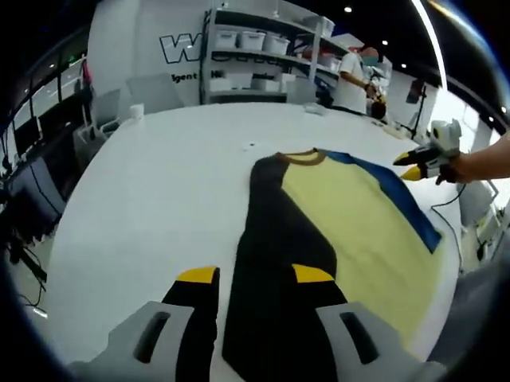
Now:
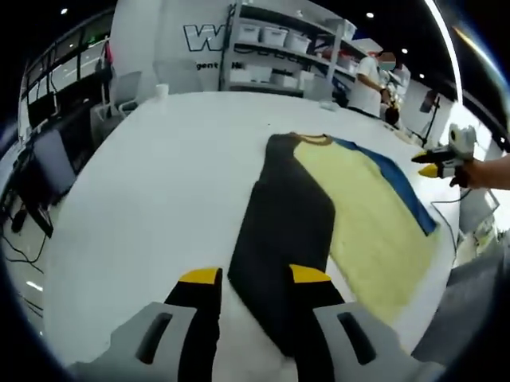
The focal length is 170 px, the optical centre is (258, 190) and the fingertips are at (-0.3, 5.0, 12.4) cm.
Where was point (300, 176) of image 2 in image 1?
[291, 215]
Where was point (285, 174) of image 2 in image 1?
[274, 217]
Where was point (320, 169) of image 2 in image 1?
[315, 198]
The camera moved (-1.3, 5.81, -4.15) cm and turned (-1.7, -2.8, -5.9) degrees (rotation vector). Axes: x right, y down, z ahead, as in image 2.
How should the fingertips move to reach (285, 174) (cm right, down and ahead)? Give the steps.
In image 1: (274, 217)
Lens distortion: small
Without the rotation = (274, 217) rotated by (1.7, 2.8, 5.9) degrees = (280, 214)
Parallax in y = 214 - 174 = 40 px
Pixels from centre = 214 - 190 = 24 px
Depth = (focal length * move down - pixels from centre * move ahead) / parallax = (170 * 5.81 - 24 * (-4.15)) / 40 = (987.7 - (-99.6)) / 40 = 1087.3 / 40 = 27.2 cm
Right of the camera = (x - centre x) * depth / focal length = (285 - 258) * 27.2 / 170 = 4.3 cm
Down from the camera = (y - centre y) * depth / focal length = (174 - 190) * 27.2 / 170 = -2.6 cm
Offset = (right, down, depth) - fingertips = (4.3, -2.6, 27.2) - (-0.3, 5.0, 12.4) = (4.6, -7.6, 14.8) cm
Between the fingers? no
